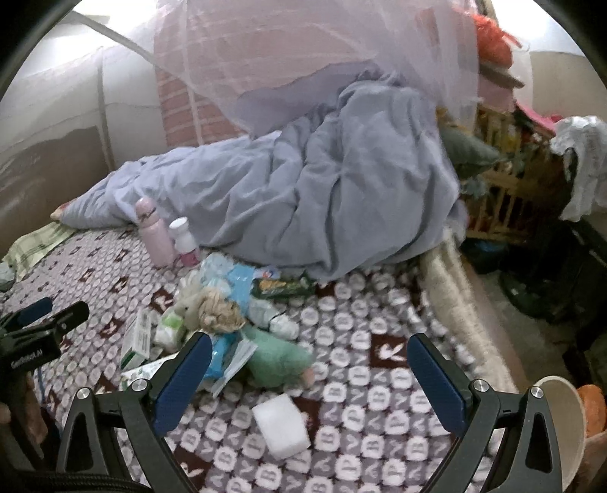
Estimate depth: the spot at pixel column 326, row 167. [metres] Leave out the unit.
0.355
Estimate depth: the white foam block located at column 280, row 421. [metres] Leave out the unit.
0.184
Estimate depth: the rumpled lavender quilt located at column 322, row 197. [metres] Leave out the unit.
0.350
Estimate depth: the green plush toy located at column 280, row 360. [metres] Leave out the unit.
0.232
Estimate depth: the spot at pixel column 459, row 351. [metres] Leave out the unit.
0.216
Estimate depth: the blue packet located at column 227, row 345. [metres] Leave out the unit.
0.243
